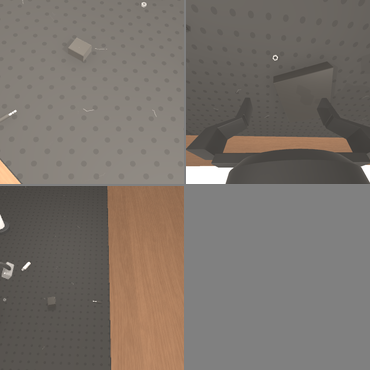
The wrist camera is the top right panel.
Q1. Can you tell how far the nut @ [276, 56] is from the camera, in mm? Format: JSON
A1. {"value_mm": 173}

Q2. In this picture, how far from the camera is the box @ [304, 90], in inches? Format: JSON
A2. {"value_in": 7.9}

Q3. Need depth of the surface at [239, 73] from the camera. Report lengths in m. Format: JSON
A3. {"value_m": 0.202}

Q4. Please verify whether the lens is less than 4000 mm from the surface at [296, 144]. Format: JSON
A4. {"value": true}

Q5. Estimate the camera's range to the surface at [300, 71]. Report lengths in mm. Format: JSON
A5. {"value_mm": 189}

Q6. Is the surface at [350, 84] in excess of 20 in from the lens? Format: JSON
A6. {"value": false}

